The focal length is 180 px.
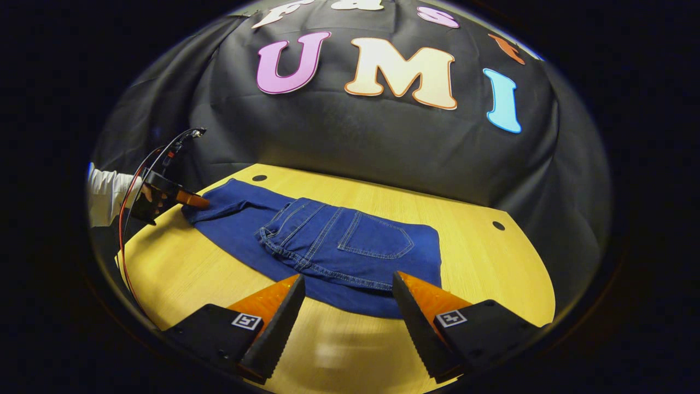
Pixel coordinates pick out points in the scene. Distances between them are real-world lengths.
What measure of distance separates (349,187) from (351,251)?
13.31 inches

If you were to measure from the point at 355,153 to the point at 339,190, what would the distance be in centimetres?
15.5

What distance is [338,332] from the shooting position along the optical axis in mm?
170

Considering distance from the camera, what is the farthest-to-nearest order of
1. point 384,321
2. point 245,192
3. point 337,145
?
point 337,145
point 245,192
point 384,321

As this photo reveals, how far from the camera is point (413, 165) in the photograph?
0.552 meters

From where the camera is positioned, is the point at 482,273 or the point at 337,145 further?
the point at 337,145

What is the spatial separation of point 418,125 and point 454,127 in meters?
0.127

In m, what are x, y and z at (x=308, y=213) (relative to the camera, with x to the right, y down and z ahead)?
(-0.083, 0.026, 0.332)

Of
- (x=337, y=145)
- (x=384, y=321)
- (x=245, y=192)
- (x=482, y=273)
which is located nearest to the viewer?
(x=384, y=321)

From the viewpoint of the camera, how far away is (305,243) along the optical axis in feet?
0.892

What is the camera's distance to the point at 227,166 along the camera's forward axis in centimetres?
72.7

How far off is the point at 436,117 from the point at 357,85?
0.275m

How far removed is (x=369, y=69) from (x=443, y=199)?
0.572 metres

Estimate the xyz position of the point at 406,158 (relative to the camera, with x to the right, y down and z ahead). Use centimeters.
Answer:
(18.5, -16.0, 54.6)

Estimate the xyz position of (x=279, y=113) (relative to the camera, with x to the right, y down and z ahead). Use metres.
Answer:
(-0.267, -0.374, 0.537)

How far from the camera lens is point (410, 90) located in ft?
1.365

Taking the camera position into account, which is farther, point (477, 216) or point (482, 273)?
point (477, 216)

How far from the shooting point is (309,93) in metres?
0.478

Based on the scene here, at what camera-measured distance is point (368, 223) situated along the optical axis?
349 mm

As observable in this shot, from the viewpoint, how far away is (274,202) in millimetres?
396

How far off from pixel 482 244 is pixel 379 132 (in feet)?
1.610

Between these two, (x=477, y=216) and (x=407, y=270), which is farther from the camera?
(x=477, y=216)

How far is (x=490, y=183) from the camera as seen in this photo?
50.2cm
